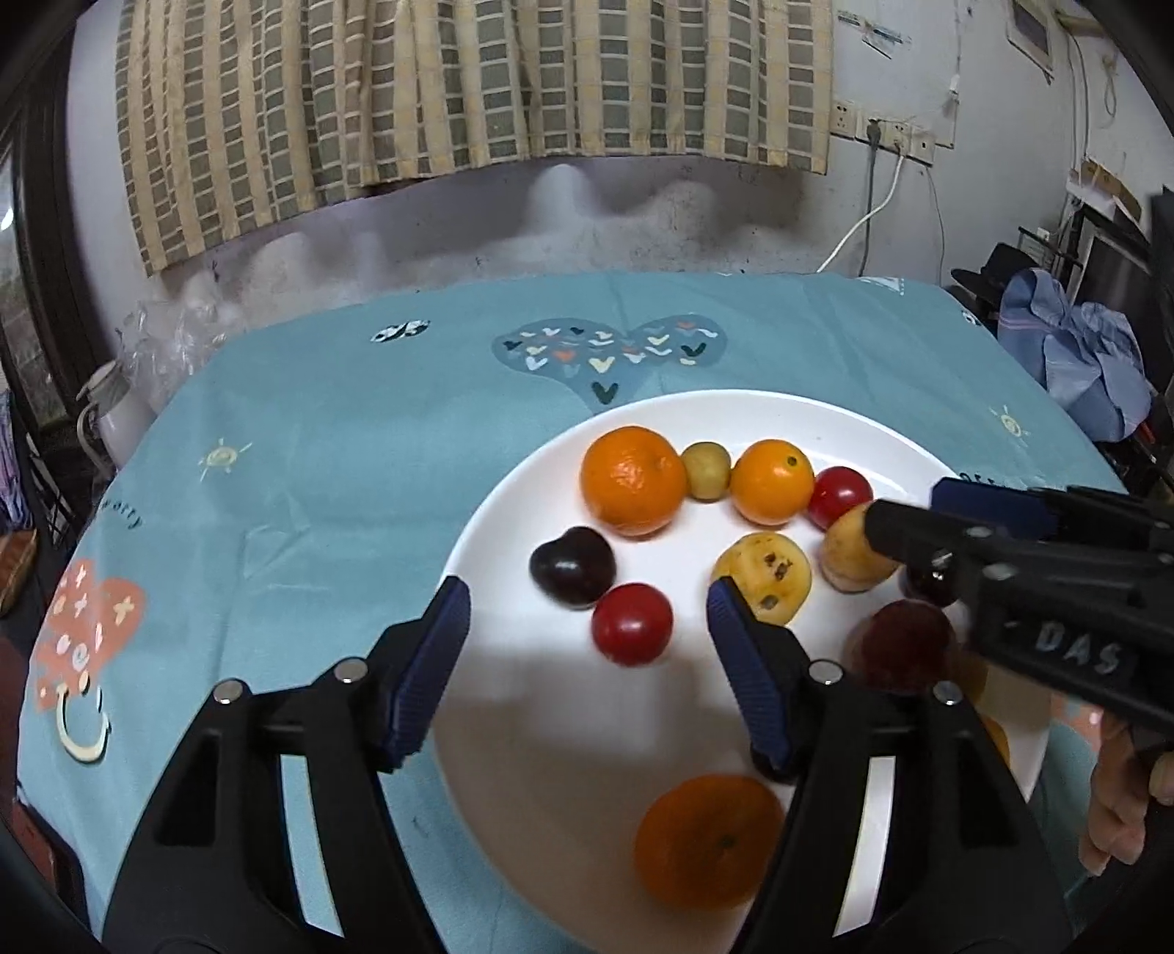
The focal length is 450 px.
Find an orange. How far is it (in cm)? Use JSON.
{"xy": [633, 481], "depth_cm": 17.7}
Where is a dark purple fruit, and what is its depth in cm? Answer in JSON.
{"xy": [572, 568], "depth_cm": 16.1}
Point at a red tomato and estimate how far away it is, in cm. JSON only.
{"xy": [633, 614], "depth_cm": 14.6}
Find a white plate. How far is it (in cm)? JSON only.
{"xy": [556, 746], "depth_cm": 13.2}
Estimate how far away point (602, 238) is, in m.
0.815
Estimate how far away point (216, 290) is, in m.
0.733
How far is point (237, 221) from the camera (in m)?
0.610
